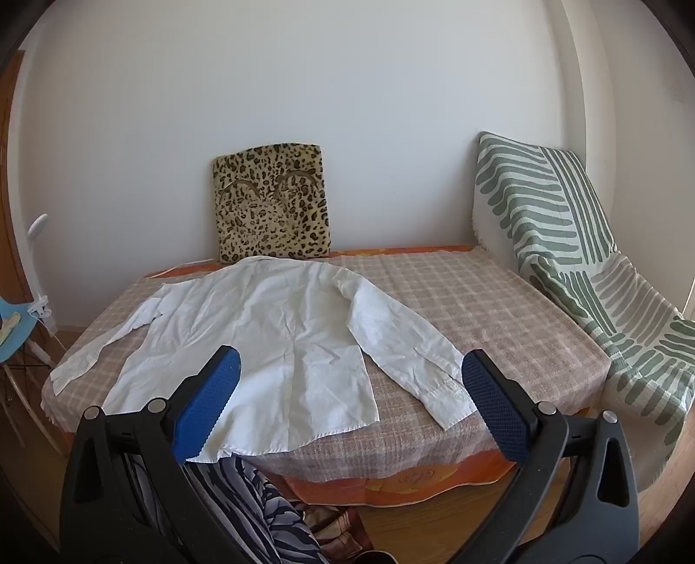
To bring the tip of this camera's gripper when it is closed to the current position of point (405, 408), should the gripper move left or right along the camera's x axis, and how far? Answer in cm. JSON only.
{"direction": "right", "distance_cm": 7.3}

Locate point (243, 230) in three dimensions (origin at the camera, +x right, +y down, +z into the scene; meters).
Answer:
(-0.333, -0.145, 0.791)

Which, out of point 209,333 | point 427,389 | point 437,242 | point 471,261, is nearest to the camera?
point 427,389

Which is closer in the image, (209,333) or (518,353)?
(518,353)

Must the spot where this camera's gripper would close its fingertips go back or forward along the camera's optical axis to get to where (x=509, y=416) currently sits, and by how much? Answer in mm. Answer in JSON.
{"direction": "back", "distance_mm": 62}

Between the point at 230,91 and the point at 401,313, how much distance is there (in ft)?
2.722

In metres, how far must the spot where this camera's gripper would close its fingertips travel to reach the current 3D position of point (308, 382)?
0.271

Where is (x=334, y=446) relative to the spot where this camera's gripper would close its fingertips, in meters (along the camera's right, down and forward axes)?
(-0.018, 0.168, 0.144)

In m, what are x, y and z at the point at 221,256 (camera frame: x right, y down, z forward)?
(-0.413, -0.064, 0.801)

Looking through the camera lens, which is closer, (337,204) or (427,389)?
(427,389)

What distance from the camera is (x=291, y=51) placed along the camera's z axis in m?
0.623

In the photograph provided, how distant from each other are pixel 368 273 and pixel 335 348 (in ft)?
1.001

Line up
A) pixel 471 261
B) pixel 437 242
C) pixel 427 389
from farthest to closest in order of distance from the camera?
pixel 437 242 > pixel 471 261 > pixel 427 389

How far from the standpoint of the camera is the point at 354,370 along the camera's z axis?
0.376 m

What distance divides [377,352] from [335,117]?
728 mm

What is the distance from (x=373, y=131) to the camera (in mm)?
792

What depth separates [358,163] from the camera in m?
0.830

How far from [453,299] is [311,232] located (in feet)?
1.614

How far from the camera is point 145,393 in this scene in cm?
33.6

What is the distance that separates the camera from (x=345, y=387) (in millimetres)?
349

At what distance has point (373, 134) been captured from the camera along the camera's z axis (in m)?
0.797

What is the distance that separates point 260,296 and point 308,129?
0.538 meters

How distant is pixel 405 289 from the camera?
59.1cm

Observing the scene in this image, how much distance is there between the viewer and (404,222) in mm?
933

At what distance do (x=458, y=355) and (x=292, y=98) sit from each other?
0.835 metres

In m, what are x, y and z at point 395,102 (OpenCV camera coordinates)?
(0.160, -0.587, 0.753)

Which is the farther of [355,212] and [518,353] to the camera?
[355,212]
